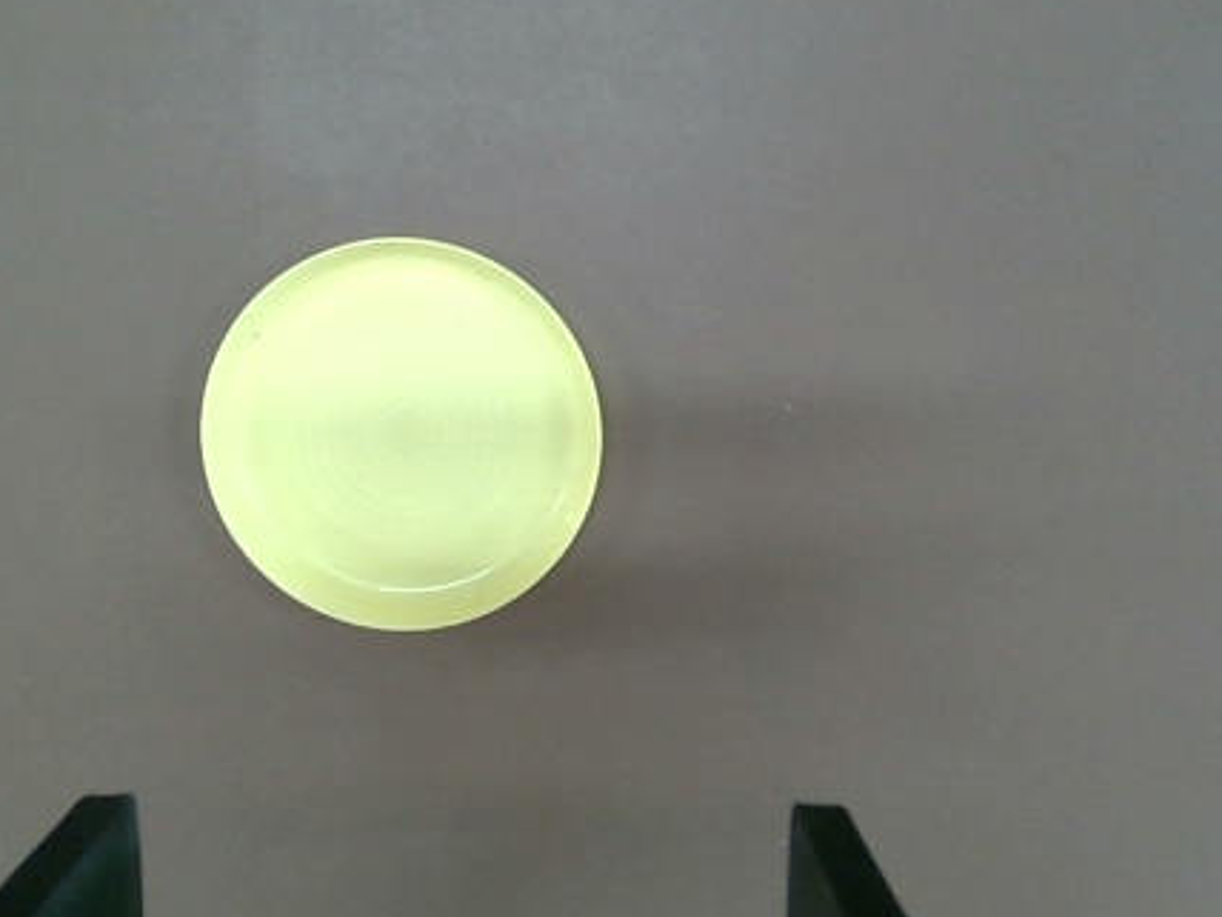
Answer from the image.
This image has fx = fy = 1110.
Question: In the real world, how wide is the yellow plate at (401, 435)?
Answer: roughly 7.4 in

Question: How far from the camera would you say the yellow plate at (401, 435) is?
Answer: roughly 20.7 in

